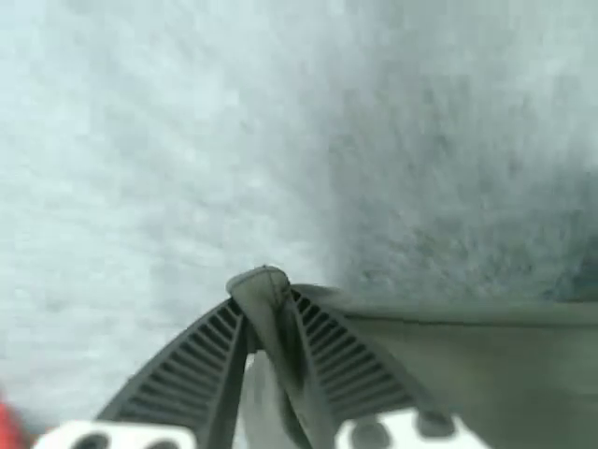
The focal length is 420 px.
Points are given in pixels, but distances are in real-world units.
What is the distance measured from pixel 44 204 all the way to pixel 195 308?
0.102m

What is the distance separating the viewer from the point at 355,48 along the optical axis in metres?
0.197

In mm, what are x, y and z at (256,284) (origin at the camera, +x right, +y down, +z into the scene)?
(-12, 17, 122)

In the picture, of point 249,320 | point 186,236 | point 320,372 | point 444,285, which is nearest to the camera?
point 320,372

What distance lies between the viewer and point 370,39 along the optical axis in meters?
0.195

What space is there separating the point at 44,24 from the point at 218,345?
0.217 meters

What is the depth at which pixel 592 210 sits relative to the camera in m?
0.182

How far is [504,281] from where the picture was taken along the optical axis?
189 millimetres

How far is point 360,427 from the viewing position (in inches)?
2.97

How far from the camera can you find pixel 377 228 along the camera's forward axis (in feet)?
0.653

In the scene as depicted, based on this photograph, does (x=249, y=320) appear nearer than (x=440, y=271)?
Yes

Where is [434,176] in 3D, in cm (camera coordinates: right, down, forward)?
(6.2, -2.3, 19.3)

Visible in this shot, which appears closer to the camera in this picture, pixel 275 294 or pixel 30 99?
pixel 275 294

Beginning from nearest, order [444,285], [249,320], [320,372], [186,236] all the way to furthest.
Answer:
[320,372] < [249,320] < [444,285] < [186,236]

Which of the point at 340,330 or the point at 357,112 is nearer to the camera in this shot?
the point at 340,330

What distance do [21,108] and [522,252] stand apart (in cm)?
26.5

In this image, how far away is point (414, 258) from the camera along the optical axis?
0.644ft

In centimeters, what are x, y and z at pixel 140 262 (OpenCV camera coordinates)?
(-8.2, 1.9, 22.1)

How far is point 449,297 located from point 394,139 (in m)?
0.077

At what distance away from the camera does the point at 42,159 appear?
0.230m

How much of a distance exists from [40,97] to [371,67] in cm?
17.5

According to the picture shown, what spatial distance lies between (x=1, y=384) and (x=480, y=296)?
0.870 ft

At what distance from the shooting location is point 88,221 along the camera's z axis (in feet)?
0.740
